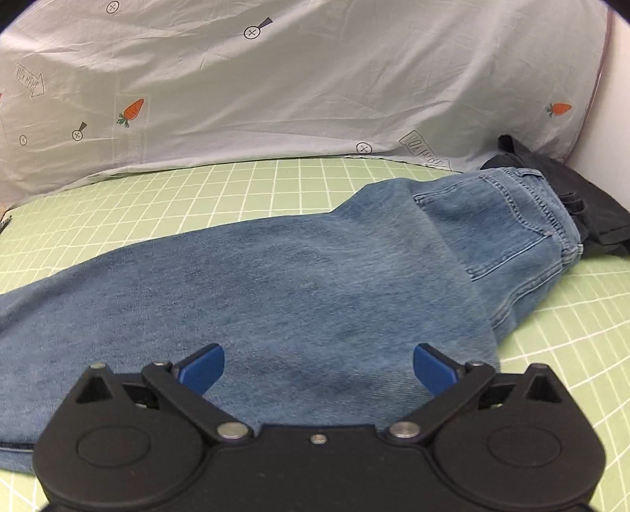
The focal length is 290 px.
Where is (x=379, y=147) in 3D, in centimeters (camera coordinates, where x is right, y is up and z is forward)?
(10.6, 23.3, 50.2)

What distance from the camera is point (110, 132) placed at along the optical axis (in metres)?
0.40

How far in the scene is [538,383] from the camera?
68 mm

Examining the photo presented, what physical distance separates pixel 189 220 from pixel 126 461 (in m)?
0.34

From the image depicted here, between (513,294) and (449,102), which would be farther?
(449,102)

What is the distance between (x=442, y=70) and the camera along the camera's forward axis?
388 mm

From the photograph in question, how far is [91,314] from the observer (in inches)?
7.71

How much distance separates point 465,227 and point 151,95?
0.54m

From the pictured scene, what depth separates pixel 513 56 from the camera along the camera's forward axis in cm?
33.3

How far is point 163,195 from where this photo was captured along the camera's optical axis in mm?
386

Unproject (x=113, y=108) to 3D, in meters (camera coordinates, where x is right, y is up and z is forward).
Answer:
(-0.386, 0.305, 0.374)

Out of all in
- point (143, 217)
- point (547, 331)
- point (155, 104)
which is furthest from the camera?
point (155, 104)

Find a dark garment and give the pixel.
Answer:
(567, 196)

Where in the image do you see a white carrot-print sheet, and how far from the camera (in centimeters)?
[299,86], 43.5 centimeters

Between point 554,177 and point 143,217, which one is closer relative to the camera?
point 143,217

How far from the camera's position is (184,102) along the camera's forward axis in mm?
415

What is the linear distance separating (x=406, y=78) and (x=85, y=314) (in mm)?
560

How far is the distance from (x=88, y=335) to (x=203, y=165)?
14.61 inches

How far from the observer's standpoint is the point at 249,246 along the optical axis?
26.1 centimetres
